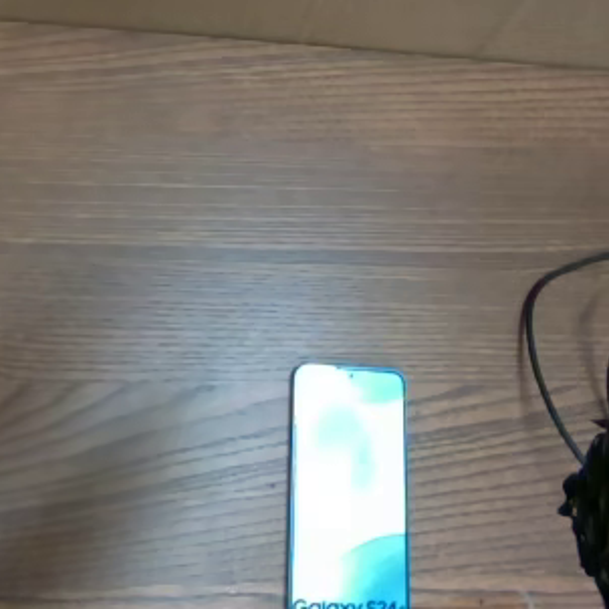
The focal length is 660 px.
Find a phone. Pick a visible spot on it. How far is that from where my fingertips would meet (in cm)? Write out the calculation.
Where the fingertips would meet: pixel (216, 479), depth ≈ 9.5 cm
Phone: pixel (349, 541), depth ≈ 40.4 cm
Forward = object depth − fingertip depth = 40.4 − 9.5 = 30.9 cm
Right of the fingertips ≈ 7.9 cm
Down from the fingertips ≈ 14.8 cm
Total distance = √(forward² + right² + down²) = √(30.9² + 7.9² + 14.8²) = 35.2 cm
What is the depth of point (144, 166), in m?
0.457
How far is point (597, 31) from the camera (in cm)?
49.1
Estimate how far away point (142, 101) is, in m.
0.470
